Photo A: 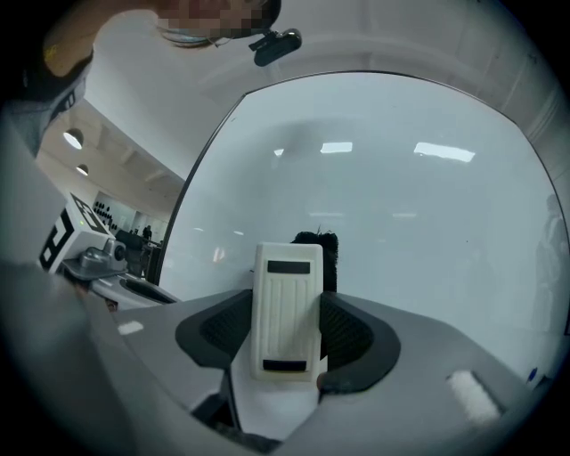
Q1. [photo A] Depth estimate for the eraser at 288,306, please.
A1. Close to 8.5 centimetres.

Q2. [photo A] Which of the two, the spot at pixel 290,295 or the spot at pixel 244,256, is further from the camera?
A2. the spot at pixel 244,256

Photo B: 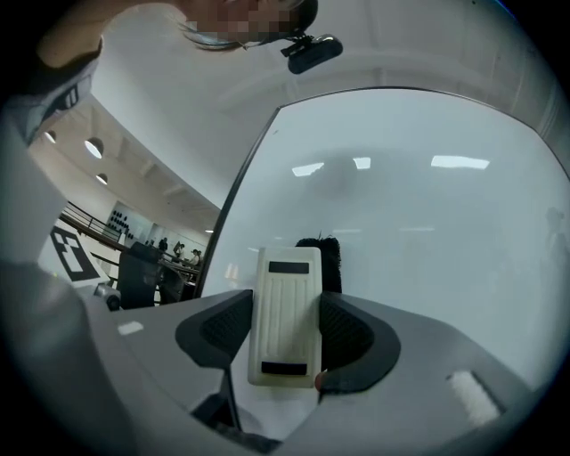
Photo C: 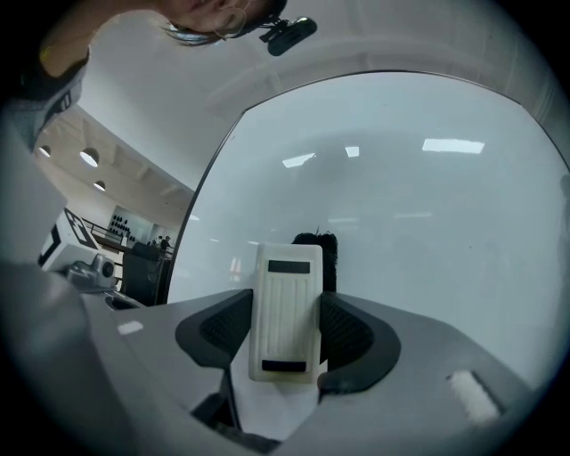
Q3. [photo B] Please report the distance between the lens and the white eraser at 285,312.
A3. Somewhere near 8.4 centimetres.

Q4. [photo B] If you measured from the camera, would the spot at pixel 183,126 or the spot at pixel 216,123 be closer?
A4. Pretty sure it's the spot at pixel 183,126.

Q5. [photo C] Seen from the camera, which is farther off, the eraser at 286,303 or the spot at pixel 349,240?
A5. The spot at pixel 349,240, it's more distant.

